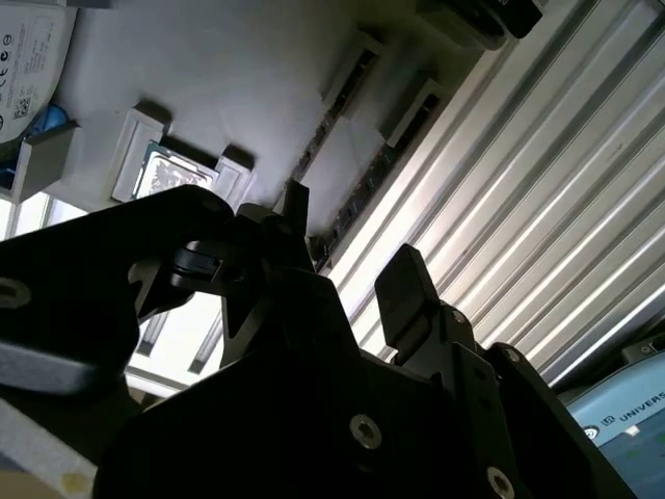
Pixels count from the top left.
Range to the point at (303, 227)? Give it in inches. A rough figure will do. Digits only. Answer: 5
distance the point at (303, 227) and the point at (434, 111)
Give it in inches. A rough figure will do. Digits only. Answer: 4
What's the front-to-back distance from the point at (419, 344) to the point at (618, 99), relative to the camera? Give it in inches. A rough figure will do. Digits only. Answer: 4
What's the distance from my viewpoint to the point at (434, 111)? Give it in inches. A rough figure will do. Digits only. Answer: 8
